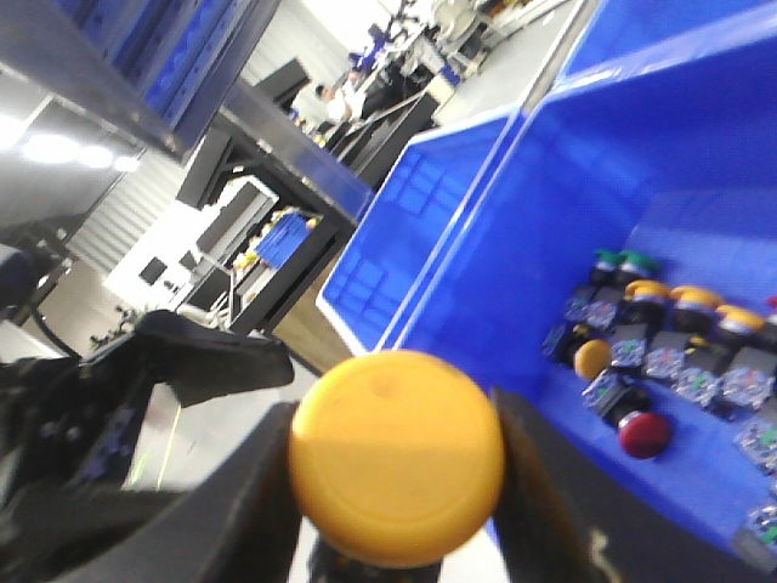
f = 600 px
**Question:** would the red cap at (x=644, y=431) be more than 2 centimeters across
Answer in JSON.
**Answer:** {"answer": true}

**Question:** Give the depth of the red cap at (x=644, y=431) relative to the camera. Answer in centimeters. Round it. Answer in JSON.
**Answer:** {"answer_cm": 45}

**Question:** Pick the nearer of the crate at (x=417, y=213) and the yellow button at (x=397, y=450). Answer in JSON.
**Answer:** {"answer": "yellow button"}

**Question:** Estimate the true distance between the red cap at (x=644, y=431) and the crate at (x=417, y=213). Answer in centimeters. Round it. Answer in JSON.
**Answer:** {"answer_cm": 64}

